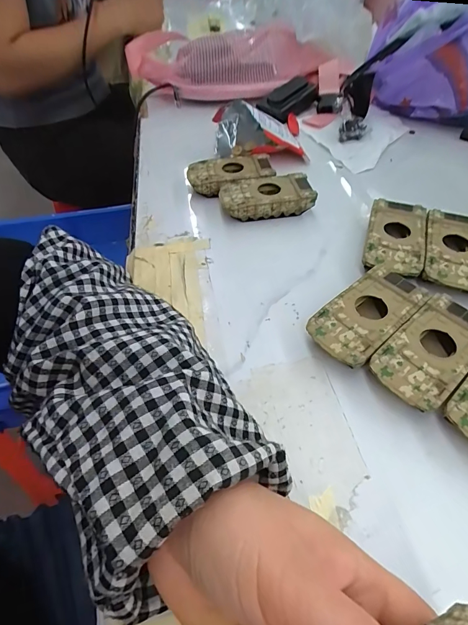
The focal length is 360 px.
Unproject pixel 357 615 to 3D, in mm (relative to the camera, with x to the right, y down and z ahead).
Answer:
(37, 90, 108)

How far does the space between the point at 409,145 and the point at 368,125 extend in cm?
6.2

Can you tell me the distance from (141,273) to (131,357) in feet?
0.533

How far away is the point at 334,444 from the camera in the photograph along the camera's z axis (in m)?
0.235

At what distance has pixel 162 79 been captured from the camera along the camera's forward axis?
1.842 feet

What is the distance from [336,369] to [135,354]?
14.9cm

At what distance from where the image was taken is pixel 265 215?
15.03 inches

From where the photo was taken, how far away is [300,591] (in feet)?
0.368

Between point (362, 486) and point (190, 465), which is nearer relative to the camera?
point (190, 465)

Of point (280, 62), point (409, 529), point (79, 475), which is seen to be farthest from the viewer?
point (280, 62)

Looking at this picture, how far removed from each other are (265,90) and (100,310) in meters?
0.505

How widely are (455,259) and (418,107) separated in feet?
1.079

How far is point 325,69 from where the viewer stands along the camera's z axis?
1.860ft

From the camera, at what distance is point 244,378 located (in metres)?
0.267

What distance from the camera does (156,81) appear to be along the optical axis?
566 mm

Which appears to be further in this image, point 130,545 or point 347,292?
point 347,292

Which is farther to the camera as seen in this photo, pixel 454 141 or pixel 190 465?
pixel 454 141

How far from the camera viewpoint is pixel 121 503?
0.136 meters

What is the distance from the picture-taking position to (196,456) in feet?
0.460

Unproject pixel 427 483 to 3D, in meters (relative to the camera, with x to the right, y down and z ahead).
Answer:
(0.116, 0.103, 0.218)

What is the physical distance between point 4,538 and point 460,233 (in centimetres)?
53.1

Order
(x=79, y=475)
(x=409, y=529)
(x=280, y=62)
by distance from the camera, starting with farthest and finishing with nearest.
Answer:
1. (x=280, y=62)
2. (x=409, y=529)
3. (x=79, y=475)

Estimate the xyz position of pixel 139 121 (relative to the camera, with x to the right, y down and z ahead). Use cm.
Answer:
(-14.6, -29.4, 55.9)
